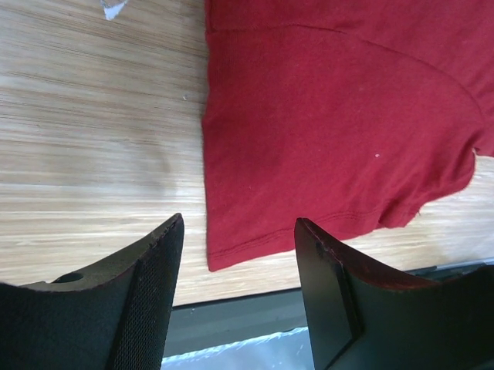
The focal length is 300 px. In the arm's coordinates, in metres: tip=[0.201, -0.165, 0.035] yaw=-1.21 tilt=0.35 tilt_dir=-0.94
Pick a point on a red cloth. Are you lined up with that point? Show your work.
Red cloth: pixel (349, 116)
Going straight down, the gripper lands at: (226, 189)
Offset right in the picture ≈ 0.067 m
Offset up in the picture ≈ 0.034 m
Picture right, in the arm's axes = (cos(yaw), sin(yaw)) = (cos(-1.21), sin(-1.21)) = (0.353, -0.936)
Picture up, in the arm's axes = (-sin(yaw), cos(yaw)) = (0.936, 0.353)
Move = offset right × picture right + offset up × picture up = 0.067 × (0.353, -0.936) + 0.034 × (0.936, 0.353) = (0.055, -0.051) m
Target = tip + move = (0.201, -0.165) + (0.055, -0.051) = (0.256, -0.216) m
Distance to move = √(0.055² + (-0.051)²) = 0.075 m
Lined up (within 0.02 m)? 0.075 ≥ 0.02, so no
